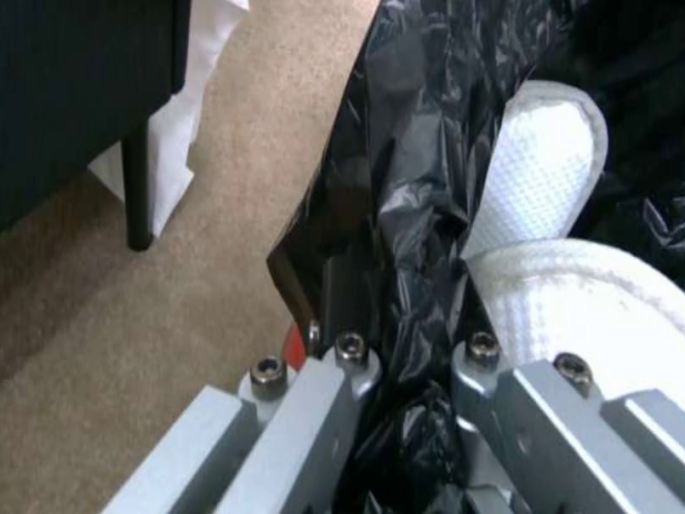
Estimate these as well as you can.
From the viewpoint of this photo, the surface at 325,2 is 77 centimeters away.
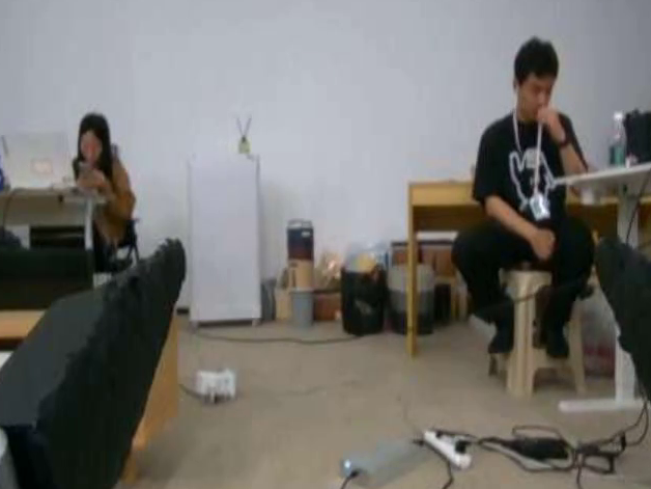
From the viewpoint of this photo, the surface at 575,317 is 219 centimeters away.
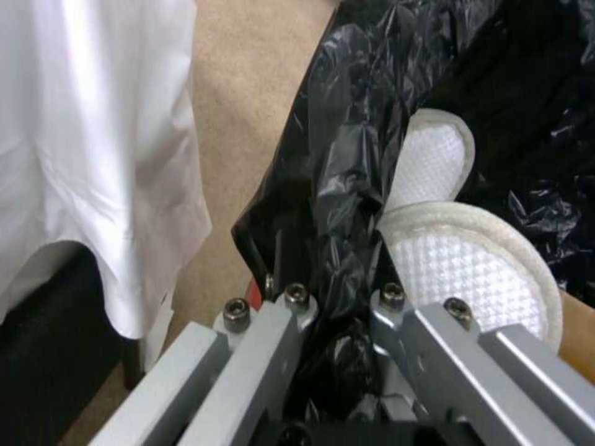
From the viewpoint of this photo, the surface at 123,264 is 13 centimeters away.
